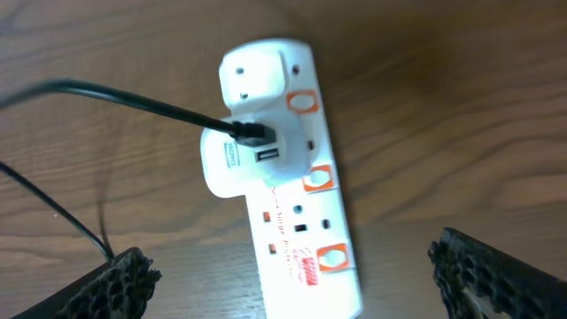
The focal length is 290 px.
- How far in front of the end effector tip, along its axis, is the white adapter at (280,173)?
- about 0.076 m
